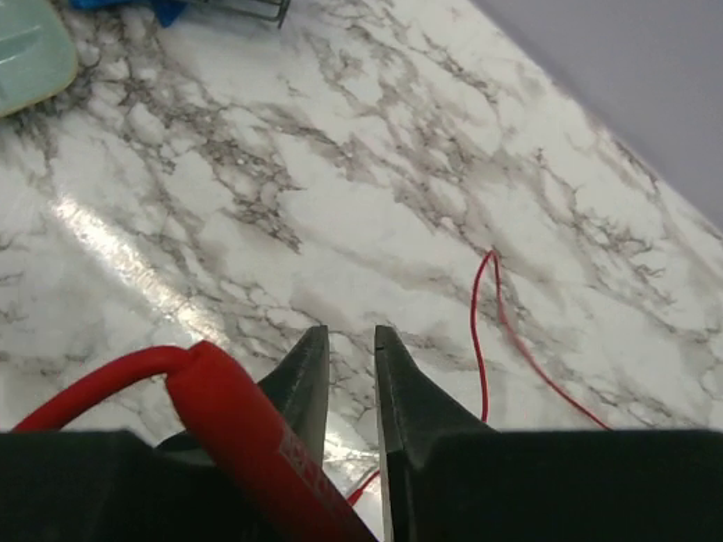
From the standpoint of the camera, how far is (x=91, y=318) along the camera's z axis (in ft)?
1.334

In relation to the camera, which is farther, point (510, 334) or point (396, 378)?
point (510, 334)

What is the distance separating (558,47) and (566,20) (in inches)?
1.29

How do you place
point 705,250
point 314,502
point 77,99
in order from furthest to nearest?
point 705,250
point 77,99
point 314,502

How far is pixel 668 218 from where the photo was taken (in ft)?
1.797

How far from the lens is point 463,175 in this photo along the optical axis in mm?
508

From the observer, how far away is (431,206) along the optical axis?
49.2cm

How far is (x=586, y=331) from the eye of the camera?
1.620 feet

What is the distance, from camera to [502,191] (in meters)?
0.513

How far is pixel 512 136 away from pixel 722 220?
0.241 metres

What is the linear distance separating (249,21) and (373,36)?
0.387 ft

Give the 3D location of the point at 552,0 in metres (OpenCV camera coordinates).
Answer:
(0.183, -0.259, 0.509)

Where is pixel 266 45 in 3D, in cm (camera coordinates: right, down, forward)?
(-8.8, -20.8, 49.8)

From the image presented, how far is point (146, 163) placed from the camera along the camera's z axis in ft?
1.462

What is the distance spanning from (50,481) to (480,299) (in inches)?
18.22

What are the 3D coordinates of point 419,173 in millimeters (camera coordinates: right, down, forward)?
(53, -90, 498)

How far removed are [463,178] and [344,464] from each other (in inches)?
10.73

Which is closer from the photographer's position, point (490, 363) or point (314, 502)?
point (314, 502)

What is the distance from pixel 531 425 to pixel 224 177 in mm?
332

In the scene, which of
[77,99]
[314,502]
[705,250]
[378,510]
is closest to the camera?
[314,502]

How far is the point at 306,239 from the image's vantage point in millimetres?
458

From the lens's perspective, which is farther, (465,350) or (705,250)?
(705,250)

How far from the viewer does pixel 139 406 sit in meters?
0.399
